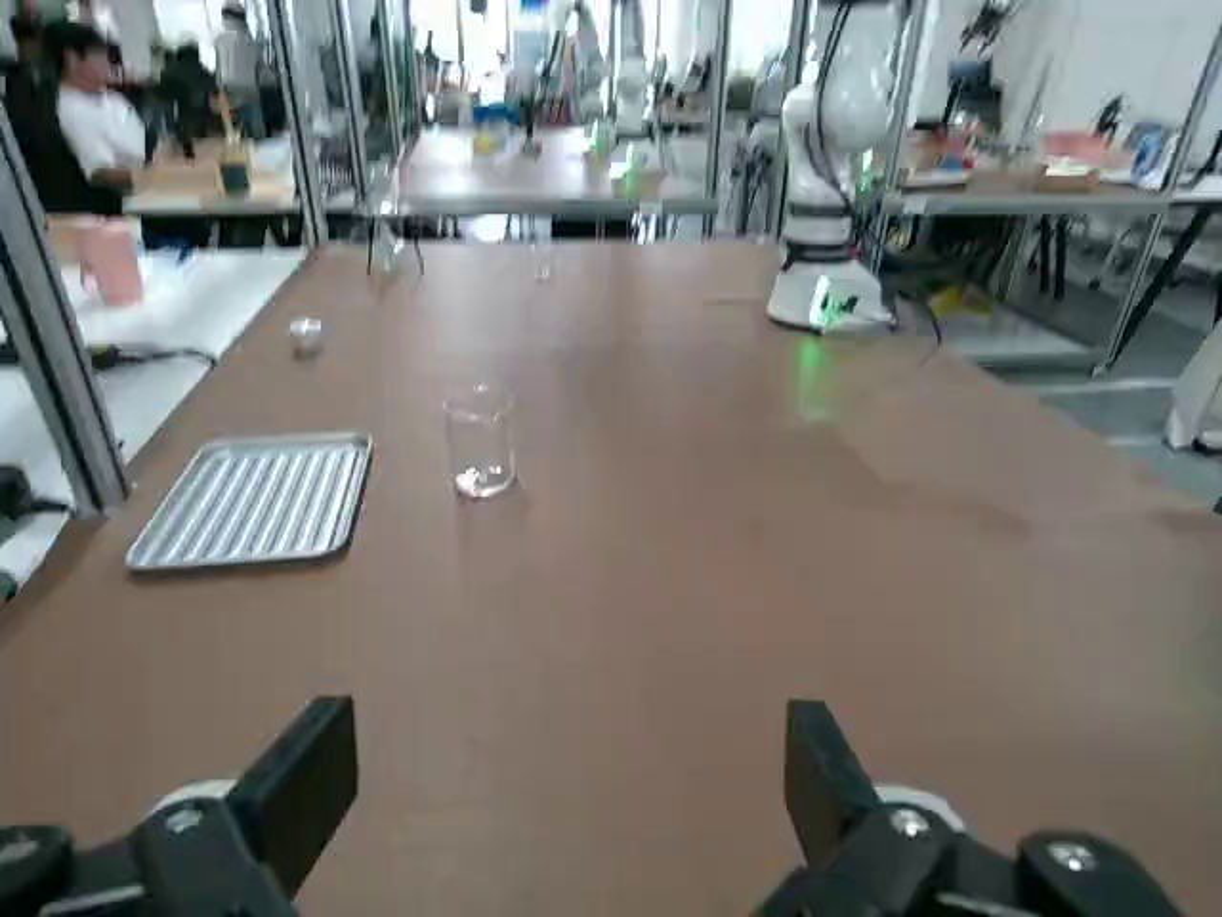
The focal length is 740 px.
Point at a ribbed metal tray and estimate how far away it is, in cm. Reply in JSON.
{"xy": [270, 497], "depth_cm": 79.3}
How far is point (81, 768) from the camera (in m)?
0.496
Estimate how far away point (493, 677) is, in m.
0.575
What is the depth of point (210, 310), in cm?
139.5
